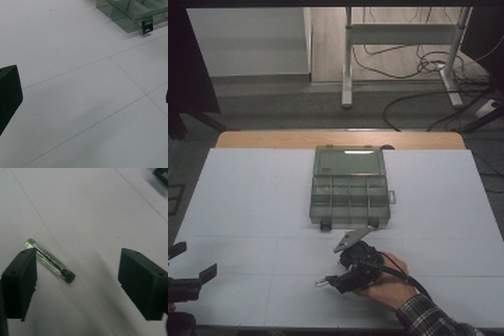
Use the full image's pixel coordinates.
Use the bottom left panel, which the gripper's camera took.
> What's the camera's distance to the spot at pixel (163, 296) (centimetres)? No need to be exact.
7 cm.
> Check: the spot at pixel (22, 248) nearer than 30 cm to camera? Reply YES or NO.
YES
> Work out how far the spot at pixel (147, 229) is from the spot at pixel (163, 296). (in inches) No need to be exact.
About 3 in.
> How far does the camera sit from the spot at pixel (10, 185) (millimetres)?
The spot at pixel (10, 185) sits about 155 mm away.
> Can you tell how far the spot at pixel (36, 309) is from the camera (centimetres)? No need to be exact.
About 12 cm.
